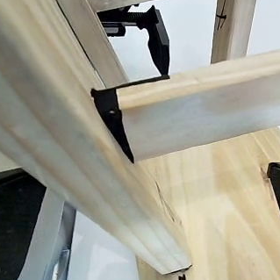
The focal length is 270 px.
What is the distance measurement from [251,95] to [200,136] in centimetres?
2.1

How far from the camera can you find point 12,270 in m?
0.074

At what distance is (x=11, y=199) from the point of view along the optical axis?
0.252 feet

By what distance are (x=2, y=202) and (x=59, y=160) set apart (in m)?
0.021

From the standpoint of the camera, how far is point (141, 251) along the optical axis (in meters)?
0.116

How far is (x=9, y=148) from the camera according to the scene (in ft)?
0.206

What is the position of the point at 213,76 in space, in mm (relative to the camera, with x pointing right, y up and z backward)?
(21, 18, -77)

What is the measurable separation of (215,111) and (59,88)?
4.8 centimetres

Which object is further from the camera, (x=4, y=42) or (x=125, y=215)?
(x=125, y=215)

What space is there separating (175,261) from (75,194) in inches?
2.66

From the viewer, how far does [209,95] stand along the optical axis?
0.076 metres

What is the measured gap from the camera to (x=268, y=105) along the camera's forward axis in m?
0.085

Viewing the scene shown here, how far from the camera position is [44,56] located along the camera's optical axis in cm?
5.3

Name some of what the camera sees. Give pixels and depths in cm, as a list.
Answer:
- black-tipped crossbar [256,96]: 8.1 cm

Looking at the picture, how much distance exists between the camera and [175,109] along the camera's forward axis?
0.075 m

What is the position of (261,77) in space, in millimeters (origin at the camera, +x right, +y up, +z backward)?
(35, 18, -75)
